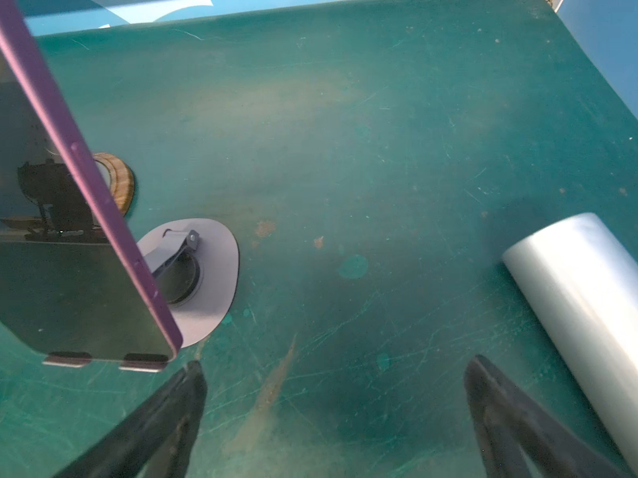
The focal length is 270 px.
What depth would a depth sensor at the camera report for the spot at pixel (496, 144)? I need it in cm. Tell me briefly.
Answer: Estimated at 20.2 cm.
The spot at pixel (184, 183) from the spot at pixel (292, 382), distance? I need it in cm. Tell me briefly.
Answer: 16.4 cm
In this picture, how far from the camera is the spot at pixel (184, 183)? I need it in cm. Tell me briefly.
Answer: 21.9 cm, roughly.
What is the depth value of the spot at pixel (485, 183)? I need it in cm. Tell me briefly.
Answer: That's 19.0 cm.
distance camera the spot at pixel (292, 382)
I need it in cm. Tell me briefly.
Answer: Depth: 15.7 cm.
